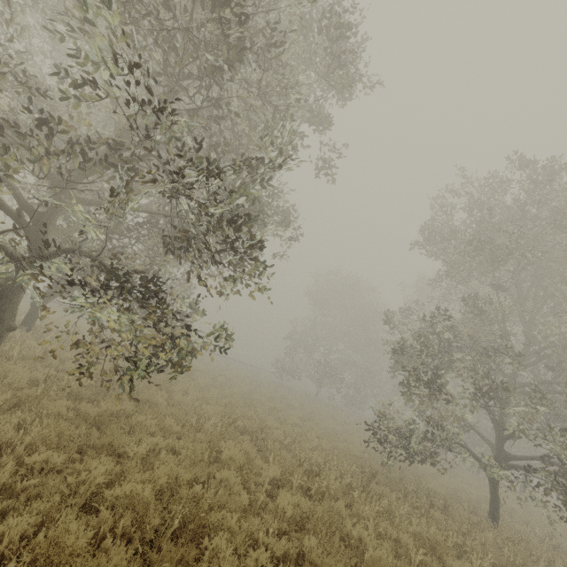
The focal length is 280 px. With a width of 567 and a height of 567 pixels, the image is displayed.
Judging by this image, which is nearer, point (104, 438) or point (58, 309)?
point (104, 438)

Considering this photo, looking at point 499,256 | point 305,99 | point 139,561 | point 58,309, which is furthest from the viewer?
point 58,309

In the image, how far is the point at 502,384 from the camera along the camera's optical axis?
30.0 feet

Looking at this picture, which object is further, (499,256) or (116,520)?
(499,256)

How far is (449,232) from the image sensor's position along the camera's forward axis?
42.1 feet

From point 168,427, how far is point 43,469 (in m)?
3.23

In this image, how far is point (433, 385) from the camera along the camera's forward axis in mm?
9344

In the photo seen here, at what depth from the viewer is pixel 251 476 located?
655 cm

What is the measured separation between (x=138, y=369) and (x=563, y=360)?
44.9 feet

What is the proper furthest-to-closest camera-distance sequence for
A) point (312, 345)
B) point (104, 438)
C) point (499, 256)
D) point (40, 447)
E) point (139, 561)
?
point (312, 345), point (499, 256), point (104, 438), point (40, 447), point (139, 561)

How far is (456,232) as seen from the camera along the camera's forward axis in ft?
39.9

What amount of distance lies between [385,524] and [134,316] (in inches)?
300

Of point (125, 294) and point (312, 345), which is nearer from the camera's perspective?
point (125, 294)

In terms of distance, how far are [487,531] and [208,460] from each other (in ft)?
31.5

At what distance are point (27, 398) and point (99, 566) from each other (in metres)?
4.94

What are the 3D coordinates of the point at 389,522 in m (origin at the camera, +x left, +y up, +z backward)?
(-2.72, -6.14, -7.29)

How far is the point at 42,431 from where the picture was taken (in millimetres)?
4688

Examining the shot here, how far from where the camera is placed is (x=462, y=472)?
20906mm

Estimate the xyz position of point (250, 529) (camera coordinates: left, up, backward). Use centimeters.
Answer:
(57, -422, -486)

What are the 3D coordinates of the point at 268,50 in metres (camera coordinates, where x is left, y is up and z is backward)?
(0.28, 4.44, -5.42)

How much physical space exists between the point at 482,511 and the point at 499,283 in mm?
9963
